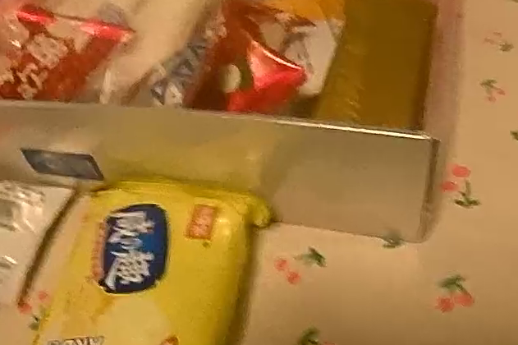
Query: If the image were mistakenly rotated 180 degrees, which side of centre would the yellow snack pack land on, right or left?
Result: right
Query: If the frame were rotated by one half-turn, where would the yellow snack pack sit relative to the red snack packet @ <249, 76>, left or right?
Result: right
